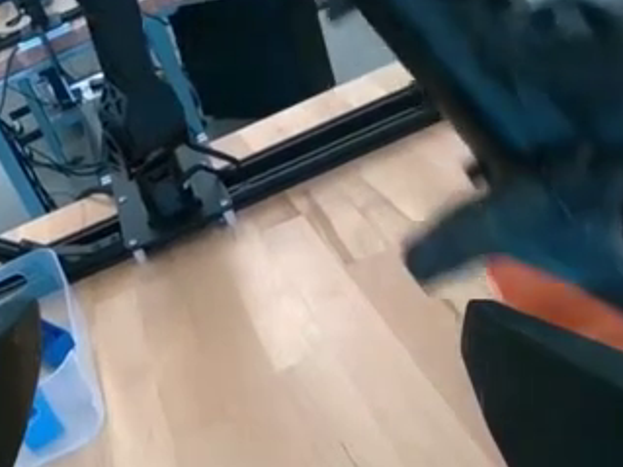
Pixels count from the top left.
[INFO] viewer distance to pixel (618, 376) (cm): 8
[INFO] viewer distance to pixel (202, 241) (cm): 67
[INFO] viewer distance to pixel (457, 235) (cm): 26
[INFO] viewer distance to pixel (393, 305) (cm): 52
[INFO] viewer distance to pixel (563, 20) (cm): 26
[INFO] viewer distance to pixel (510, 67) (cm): 26
